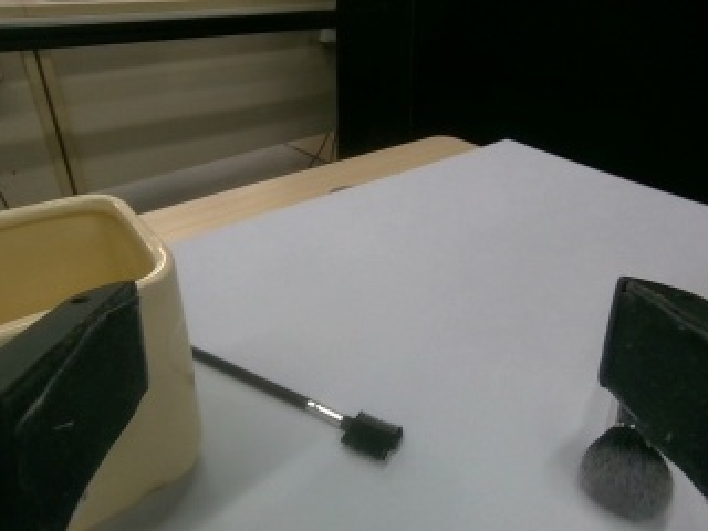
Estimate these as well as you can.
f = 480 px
**Question:** please estimate depth for the surface at [386, 339]
**Answer:** The surface at [386, 339] sits about 11.7 in away.

**Question:** does the surface at [330, 217] exceed 30 in in distance from the camera
**Answer:** nope

**Question:** Give me the range from the camera to the surface at [317, 248].
**Answer:** Maybe 14.9 in.

**Question:** Find the depth of the surface at [248, 492].
**Answer:** The camera is 8.1 in from the surface at [248, 492].

**Question:** the camera and the surface at [631, 357] less than 1 in apart?
**Answer:** nope

**Question:** Depth-wise, how much farther is the surface at [237, 290] than the surface at [122, 509]?
**Answer:** 5.2 in more distance.

